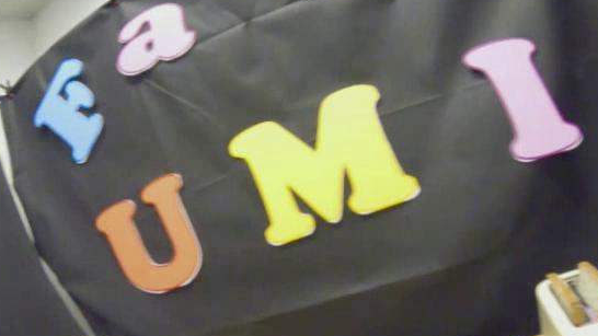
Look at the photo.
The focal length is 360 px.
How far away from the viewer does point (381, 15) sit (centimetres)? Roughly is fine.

77cm.

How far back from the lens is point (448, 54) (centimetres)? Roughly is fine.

73cm.

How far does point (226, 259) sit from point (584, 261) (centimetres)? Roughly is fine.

88cm.

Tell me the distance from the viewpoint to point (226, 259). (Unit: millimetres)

833mm.

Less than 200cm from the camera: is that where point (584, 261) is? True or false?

True.

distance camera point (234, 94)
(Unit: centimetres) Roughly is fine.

85cm.

